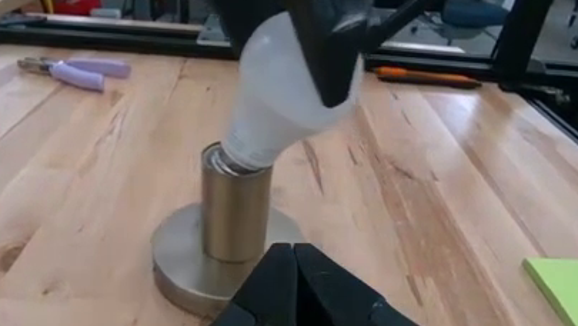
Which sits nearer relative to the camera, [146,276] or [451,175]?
[146,276]

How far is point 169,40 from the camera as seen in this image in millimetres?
650

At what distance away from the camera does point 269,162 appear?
0.798 ft

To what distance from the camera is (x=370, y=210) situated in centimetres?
36.6

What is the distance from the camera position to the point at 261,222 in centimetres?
26.6

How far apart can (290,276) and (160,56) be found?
0.61 metres

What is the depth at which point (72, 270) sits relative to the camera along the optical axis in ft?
0.89

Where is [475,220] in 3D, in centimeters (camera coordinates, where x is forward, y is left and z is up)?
(37.0, -14.5, -4.6)

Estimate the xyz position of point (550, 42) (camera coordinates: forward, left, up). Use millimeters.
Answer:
(3597, -1929, 890)

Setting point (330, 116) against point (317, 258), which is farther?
point (330, 116)

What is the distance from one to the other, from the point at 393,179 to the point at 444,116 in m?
0.18

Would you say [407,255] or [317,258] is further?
[407,255]

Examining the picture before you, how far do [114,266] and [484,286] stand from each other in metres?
0.24

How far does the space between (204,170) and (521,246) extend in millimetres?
243

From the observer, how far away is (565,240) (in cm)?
36.0

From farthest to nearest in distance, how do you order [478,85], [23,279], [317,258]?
[478,85], [23,279], [317,258]

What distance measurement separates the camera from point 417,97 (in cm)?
60.0

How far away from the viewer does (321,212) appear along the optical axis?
1.168 feet

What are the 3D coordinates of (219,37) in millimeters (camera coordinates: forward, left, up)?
(669, 101, 179)

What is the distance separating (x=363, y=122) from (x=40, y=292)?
14.31 inches

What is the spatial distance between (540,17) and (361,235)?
18.67 inches

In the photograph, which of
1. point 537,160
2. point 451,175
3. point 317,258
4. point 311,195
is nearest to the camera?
point 317,258

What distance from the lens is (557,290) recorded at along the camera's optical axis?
29.9cm
